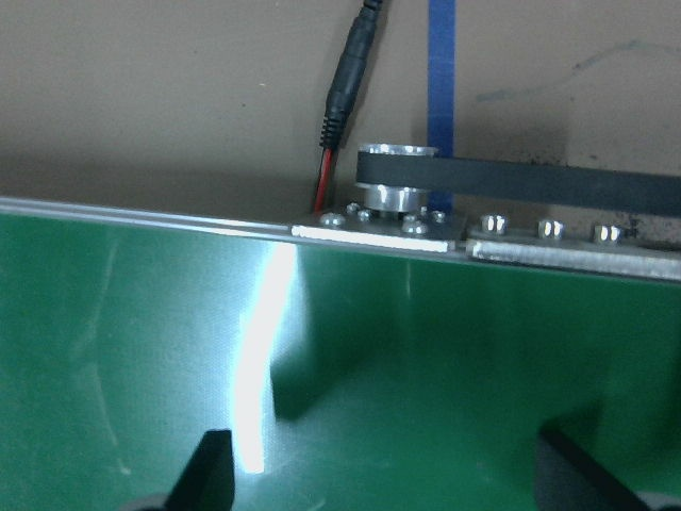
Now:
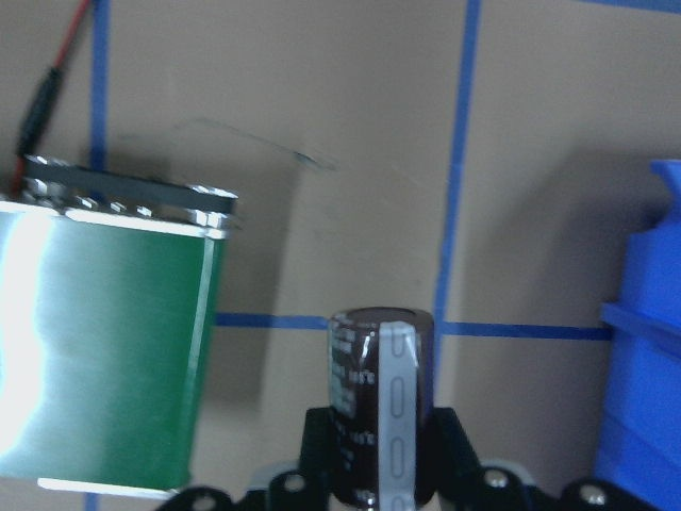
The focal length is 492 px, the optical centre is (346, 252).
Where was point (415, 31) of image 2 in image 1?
out of view
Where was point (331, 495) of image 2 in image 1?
on the gripper
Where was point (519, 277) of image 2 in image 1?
out of view
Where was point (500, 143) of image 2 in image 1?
out of view
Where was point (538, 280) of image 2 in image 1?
out of view
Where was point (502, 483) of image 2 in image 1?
on the gripper
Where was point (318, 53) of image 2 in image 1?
out of view
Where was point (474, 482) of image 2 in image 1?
on the gripper
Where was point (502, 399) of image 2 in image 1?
out of view
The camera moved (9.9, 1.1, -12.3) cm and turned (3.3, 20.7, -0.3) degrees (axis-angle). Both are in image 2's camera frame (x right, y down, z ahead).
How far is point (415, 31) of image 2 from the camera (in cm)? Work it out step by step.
Same point in image 1: out of view, so can't triangulate
Estimated depth ≈ 32.9 cm
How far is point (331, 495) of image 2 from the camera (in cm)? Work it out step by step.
Same point in image 1: it moves with the camera, so can't triangulate
Estimated depth ≈ 10.7 cm
